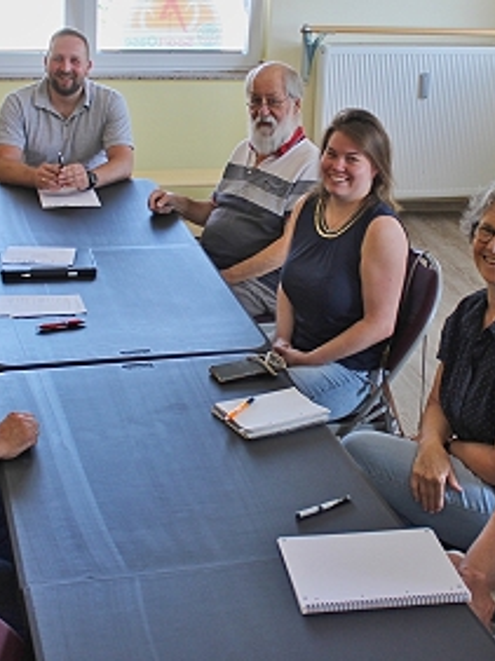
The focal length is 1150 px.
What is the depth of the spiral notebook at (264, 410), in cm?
225.8
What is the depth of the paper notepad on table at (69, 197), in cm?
388.3
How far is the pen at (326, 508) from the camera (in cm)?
194.4
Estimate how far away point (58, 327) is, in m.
2.76
